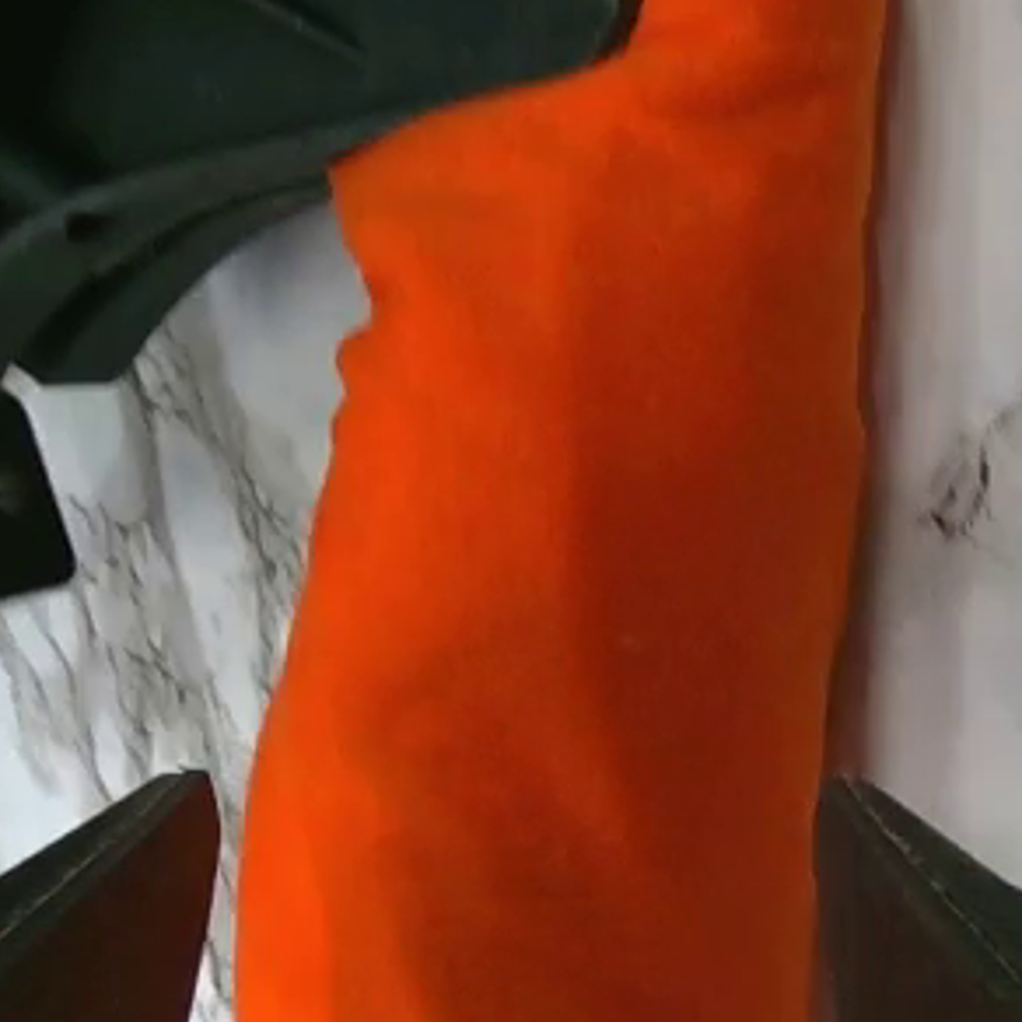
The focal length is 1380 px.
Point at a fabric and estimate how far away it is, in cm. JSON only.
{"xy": [533, 890], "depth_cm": 16.0}
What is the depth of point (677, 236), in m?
0.16
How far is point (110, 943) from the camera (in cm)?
11.5
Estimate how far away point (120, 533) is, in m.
0.32
